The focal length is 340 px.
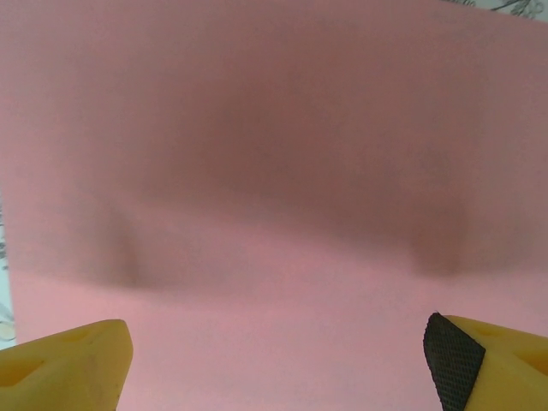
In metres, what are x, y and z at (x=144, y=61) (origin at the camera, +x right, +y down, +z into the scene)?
(-0.034, -0.037, 0.085)

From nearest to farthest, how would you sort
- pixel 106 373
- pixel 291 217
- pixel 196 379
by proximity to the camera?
pixel 106 373
pixel 291 217
pixel 196 379

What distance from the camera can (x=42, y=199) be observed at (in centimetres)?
9.6

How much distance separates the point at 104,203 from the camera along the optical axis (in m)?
0.10

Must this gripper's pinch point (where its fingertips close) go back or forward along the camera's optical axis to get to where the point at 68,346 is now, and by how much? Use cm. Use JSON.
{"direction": "back", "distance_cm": 2.0}

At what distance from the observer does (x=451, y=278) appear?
10.9 cm

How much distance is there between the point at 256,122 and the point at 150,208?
0.04 metres

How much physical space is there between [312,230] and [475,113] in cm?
5.6

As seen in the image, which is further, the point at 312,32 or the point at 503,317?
the point at 503,317

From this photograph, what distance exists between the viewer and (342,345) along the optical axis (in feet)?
0.39

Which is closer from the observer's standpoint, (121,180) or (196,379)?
(121,180)

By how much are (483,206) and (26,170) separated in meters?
0.13

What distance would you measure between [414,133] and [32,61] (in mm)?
102

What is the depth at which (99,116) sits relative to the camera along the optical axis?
8.9 cm

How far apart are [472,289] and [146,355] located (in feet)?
0.37

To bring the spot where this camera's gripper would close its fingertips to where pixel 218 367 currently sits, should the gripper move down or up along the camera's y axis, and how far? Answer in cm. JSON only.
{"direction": "down", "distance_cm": 2.3}

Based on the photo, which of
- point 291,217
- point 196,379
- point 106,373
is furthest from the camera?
point 196,379

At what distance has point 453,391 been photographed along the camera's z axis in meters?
0.08

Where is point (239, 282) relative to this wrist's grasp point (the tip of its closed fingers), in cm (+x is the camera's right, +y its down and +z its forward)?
(-1.3, -1.1, 1.4)

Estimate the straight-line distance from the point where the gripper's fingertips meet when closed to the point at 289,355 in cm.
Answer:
3.1

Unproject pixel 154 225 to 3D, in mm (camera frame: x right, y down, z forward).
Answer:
(-37, 6, 100)

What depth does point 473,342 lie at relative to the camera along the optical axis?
7.3cm

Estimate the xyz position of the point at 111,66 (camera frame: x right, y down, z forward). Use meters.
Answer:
(-0.042, -0.036, 0.085)

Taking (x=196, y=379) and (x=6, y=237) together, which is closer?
(x=6, y=237)

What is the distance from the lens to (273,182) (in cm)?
9.7

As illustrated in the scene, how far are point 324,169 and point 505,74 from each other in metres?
0.05

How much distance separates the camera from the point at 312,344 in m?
0.12
